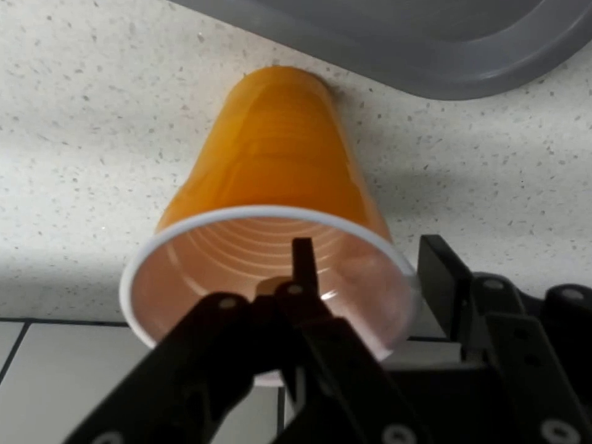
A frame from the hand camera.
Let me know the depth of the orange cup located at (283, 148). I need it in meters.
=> 0.143m
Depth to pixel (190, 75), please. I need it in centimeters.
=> 21.1cm
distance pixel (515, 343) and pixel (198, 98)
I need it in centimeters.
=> 18.0cm
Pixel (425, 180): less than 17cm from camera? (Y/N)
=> N
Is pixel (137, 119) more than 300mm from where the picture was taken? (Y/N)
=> N
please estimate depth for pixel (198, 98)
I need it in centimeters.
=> 22.0cm
